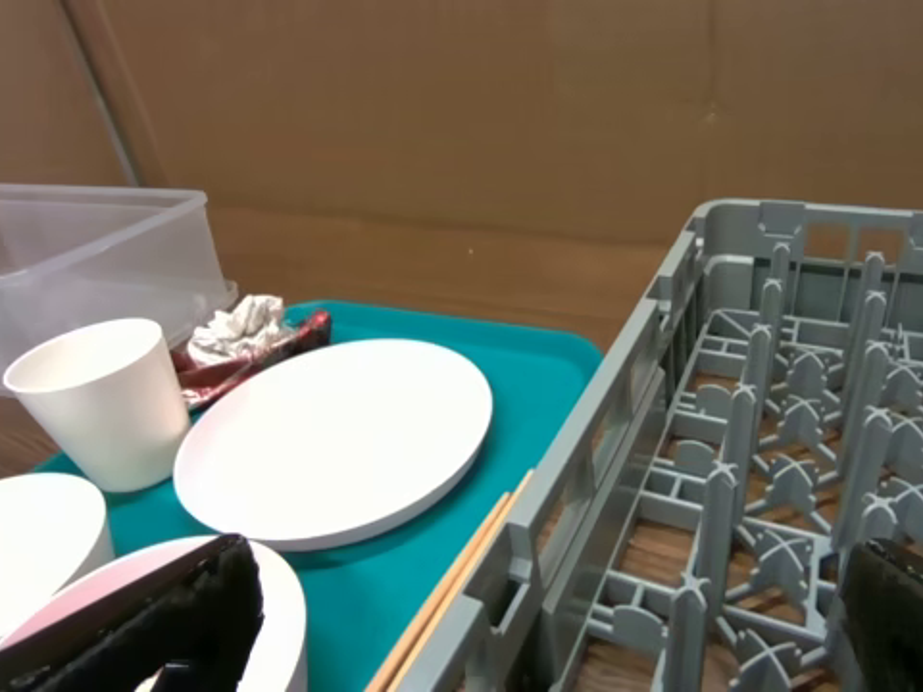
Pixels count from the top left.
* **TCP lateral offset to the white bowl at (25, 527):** left: 11 inches
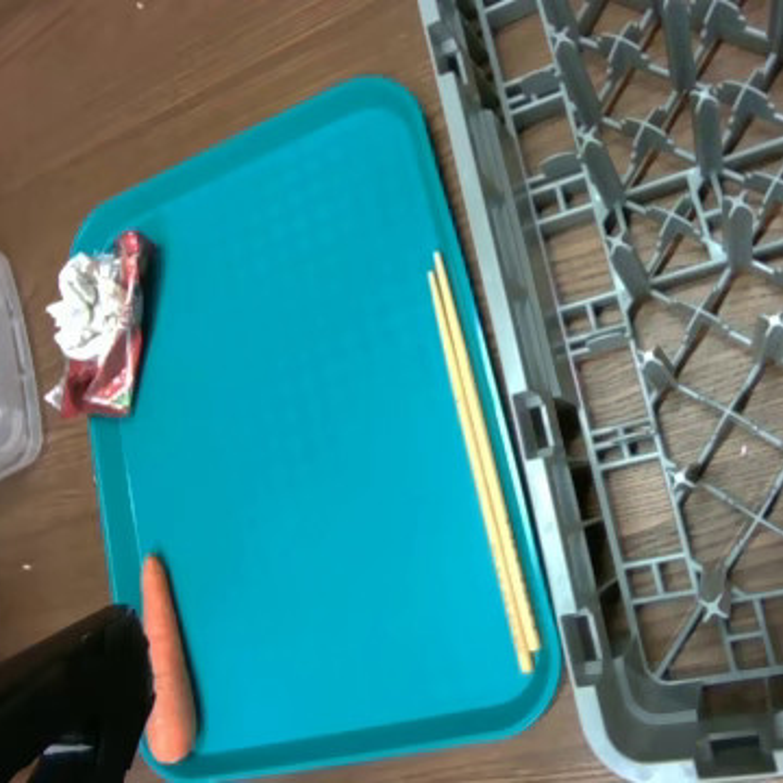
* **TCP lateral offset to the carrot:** left: 8 inches
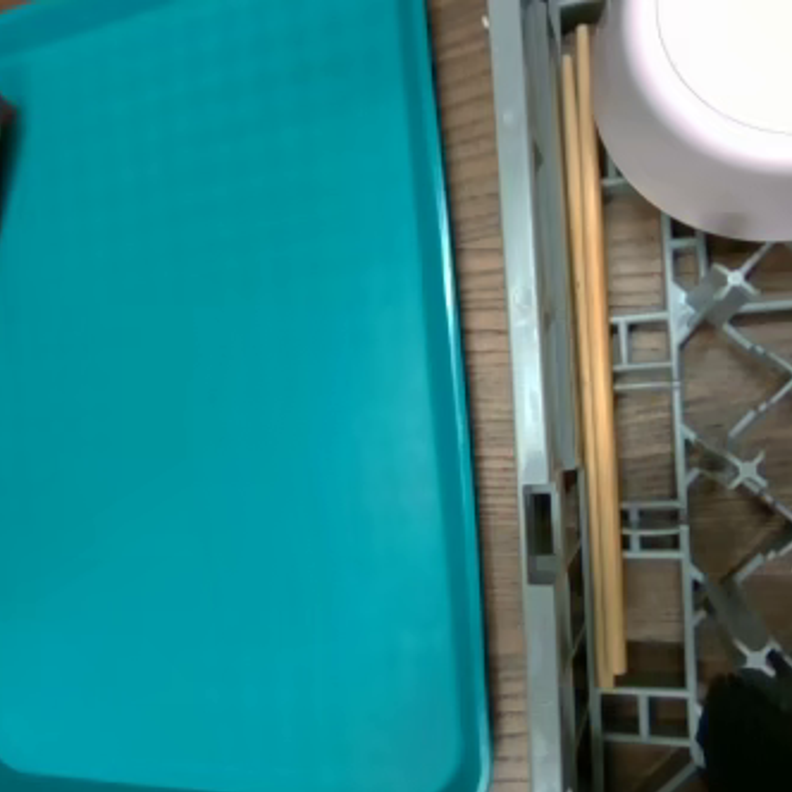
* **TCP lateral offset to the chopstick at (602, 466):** right: 4 inches
